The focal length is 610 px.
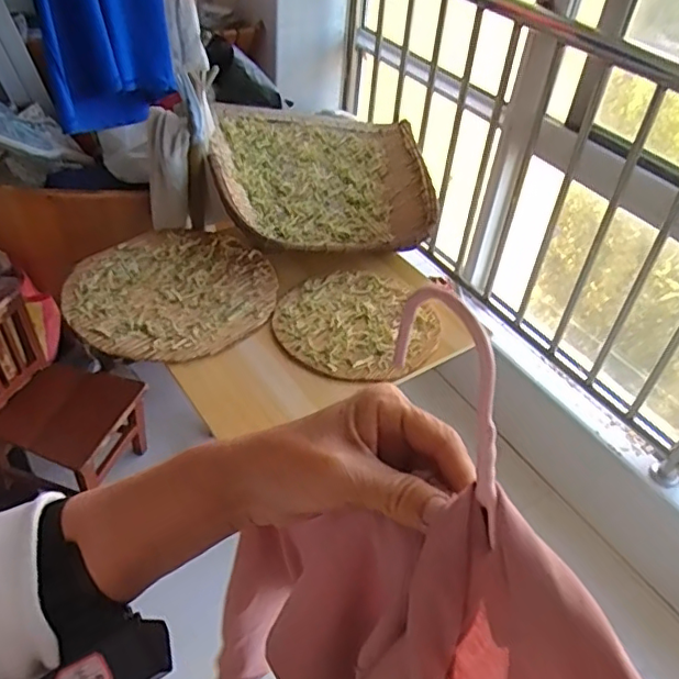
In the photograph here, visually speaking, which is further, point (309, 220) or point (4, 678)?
point (309, 220)

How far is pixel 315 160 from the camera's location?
5.630ft

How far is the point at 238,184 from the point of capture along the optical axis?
1538 mm

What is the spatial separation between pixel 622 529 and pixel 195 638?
109.1cm

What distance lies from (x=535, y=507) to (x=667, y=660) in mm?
465

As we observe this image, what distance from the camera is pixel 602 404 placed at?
162.3cm

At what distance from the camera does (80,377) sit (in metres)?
1.599

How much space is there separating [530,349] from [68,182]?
52.76 inches

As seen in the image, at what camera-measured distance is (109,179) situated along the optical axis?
164.9cm

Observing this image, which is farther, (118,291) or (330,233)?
(330,233)

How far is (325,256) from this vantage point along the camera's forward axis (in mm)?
1495

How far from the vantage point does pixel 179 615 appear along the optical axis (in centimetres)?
134.7

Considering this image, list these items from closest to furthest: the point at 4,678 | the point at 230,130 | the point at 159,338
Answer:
1. the point at 4,678
2. the point at 159,338
3. the point at 230,130

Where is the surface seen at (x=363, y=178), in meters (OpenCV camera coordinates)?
(0.066, -0.451, 1.716)

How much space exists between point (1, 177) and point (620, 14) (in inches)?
59.14

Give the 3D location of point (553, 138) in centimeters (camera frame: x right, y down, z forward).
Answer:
(51.4, -48.3, 147.5)

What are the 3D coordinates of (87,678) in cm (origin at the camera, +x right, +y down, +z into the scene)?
(-13.0, 17.4, 31.5)

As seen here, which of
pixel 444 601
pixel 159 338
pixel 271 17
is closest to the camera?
pixel 444 601

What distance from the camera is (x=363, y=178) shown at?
5.631ft

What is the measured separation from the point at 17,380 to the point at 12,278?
0.913ft

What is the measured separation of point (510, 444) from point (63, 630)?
157.5 cm

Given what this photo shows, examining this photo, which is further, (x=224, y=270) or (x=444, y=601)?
(x=224, y=270)

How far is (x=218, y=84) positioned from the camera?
5.160 feet
